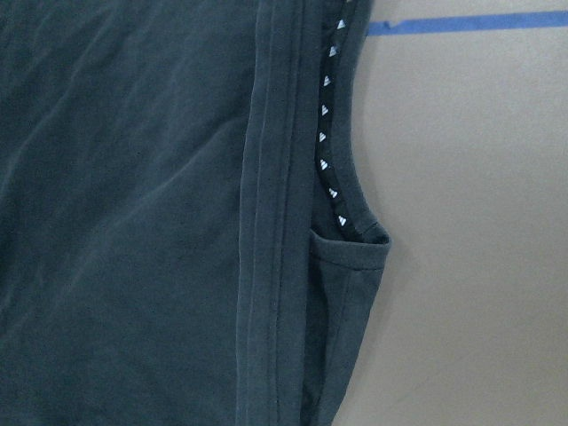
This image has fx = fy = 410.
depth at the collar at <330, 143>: 27 cm
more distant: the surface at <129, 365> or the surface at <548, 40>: the surface at <129, 365>
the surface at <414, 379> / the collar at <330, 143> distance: 15 cm
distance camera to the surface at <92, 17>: 33 cm
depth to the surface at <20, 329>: 31 cm
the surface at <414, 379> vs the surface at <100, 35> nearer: the surface at <414, 379>
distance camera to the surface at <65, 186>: 32 cm
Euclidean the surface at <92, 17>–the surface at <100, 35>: 2 cm
